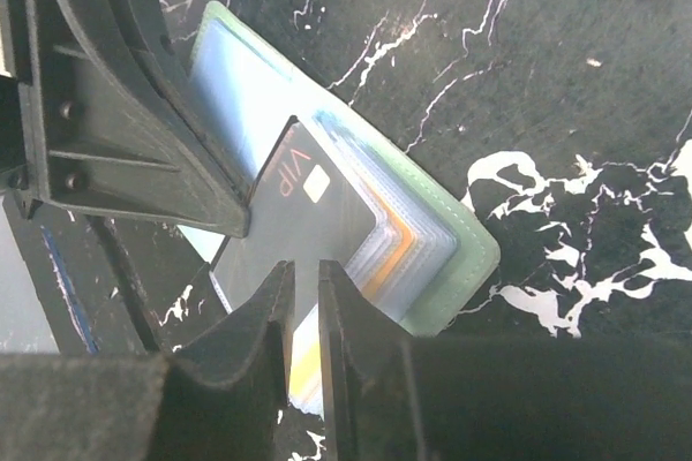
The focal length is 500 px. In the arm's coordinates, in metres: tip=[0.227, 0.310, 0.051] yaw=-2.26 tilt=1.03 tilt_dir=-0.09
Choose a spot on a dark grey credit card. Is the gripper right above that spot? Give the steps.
Dark grey credit card: at (313, 220)
Spot straight below the gripper: (378, 252)
Gap right in the picture ≈ -0.015 m
Gap up in the picture ≈ 0.012 m
Picture right, in the arm's axes = (cos(yaw), sin(yaw)) = (cos(-2.26), sin(-2.26)) = (-0.636, -0.772)
Picture up, in the arm's axes = (-sin(yaw), cos(yaw)) = (0.772, -0.636)
Move = gap right * picture right + gap up * picture up = -0.015 * (-0.636, -0.772) + 0.012 * (0.772, -0.636) = (0.019, 0.004) m
New position = tip + move = (0.227, 0.310) + (0.019, 0.004) = (0.246, 0.314) m
Distance to move = sqrt(0.019^2 + 0.004^2) = 0.019 m
Lined up (within 0.02 m)? 0.019 < 0.02, so yes
